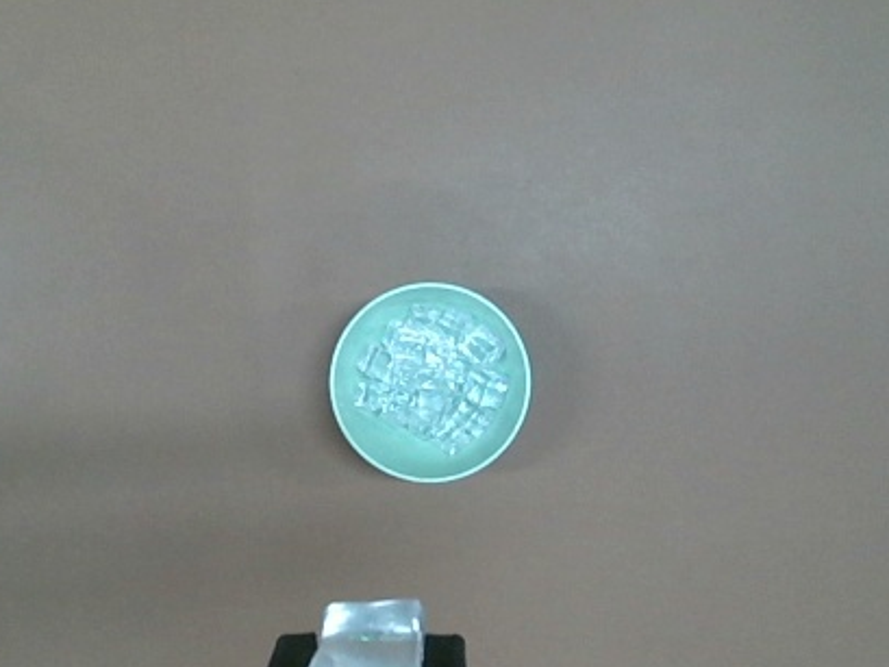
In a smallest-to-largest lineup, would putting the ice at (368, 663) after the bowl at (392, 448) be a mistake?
yes
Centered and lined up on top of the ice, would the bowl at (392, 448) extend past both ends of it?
yes
